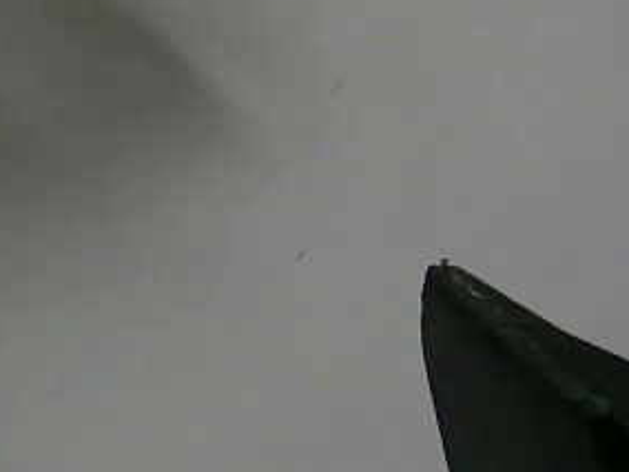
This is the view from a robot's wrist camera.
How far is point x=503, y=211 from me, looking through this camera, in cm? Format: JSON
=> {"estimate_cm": 24.7}
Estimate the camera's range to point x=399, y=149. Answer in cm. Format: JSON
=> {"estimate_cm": 21.7}
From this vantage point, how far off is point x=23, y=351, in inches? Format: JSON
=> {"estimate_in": 8.4}
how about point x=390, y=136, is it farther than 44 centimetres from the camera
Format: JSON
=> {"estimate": false}
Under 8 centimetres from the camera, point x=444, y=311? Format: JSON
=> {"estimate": false}
